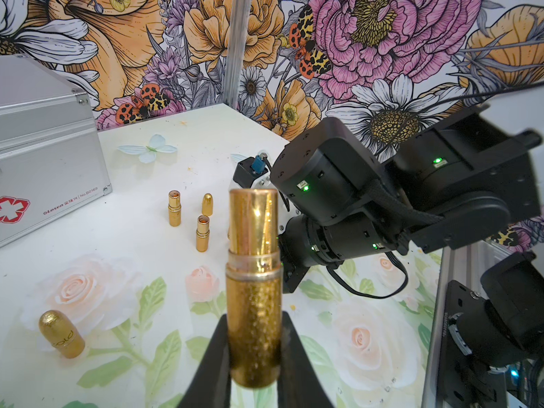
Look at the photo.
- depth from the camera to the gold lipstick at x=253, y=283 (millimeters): 71
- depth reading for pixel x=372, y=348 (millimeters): 319
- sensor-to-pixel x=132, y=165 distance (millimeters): 449
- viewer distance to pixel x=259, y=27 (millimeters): 658
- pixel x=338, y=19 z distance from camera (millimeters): 537
